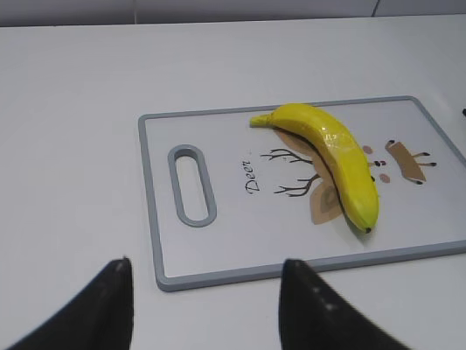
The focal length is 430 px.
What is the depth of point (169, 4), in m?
0.666
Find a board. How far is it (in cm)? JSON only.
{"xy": [270, 199], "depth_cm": 43.5}
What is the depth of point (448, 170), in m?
0.471
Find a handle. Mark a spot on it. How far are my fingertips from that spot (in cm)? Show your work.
Where the fingertips would meet: pixel (205, 294), depth ≈ 12.0 cm
Handle: pixel (183, 150), depth ≈ 47.7 cm
Forward = object depth - fingertip depth = 47.7 - 12.0 = 35.7 cm
Right of the fingertips ≈ -1.9 cm
Down from the fingertips ≈ -6.3 cm
Distance = √(forward² + right² + down²) = √(35.7² + (-1.9)² + (-6.3)²) = 36.3 cm
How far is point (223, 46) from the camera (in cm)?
62.3
